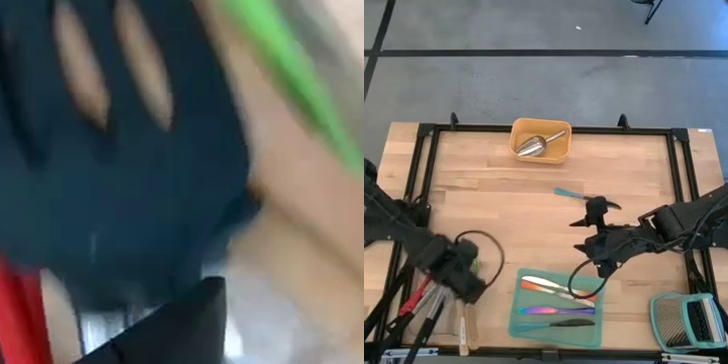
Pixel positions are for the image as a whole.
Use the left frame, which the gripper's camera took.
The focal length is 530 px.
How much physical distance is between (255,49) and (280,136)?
29mm

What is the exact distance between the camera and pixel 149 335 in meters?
0.077

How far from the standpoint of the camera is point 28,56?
142 millimetres

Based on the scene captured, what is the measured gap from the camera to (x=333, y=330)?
167 mm

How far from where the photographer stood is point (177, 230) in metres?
0.147

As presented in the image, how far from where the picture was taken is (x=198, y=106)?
5.71 inches

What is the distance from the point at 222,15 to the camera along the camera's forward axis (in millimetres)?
164

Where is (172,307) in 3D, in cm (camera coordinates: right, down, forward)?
(-0.1, 2.1, 8.9)

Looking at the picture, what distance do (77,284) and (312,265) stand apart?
2.73 inches

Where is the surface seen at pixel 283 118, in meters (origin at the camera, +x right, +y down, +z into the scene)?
(0.030, -0.019, 0.156)

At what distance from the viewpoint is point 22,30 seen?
0.466 feet

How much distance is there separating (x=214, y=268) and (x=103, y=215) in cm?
3.4

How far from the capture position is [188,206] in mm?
146

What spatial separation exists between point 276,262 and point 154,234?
41 mm
